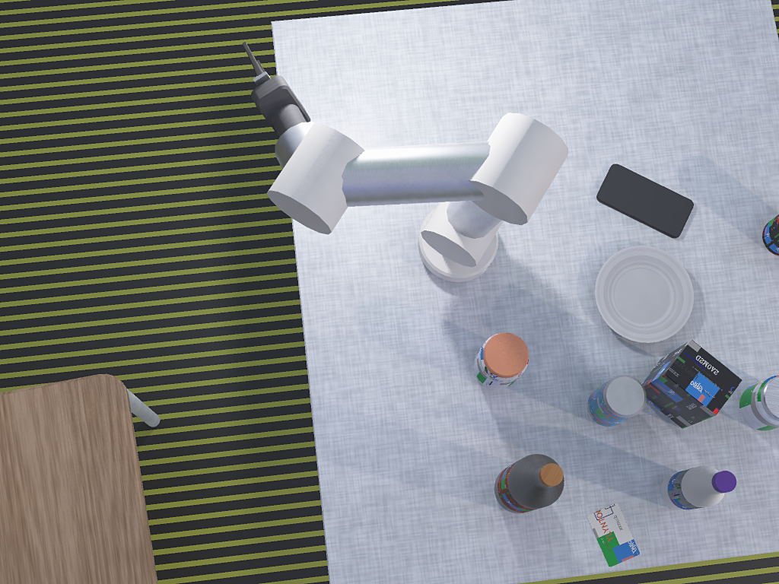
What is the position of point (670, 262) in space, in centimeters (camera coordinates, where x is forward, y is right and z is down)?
(195.5, 46.1, -4.8)

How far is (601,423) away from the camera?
74.22 inches

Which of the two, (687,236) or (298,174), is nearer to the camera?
(298,174)

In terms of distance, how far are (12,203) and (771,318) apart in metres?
1.596

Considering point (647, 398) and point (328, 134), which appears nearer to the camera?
point (328, 134)

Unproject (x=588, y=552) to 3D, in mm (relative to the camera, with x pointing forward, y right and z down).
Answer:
(1859, 311, 407)

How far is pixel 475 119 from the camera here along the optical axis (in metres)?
2.013

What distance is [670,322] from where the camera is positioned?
76.21 inches

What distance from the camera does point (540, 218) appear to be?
197.9cm

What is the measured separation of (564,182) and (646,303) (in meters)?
0.245

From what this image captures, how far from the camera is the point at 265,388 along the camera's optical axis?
2.522m

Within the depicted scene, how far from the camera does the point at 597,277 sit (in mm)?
1940

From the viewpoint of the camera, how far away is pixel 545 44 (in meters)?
2.050

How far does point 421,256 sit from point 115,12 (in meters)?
1.164

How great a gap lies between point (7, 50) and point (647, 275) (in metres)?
1.550

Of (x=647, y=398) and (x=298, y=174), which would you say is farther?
(x=647, y=398)

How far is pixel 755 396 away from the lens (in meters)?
1.847
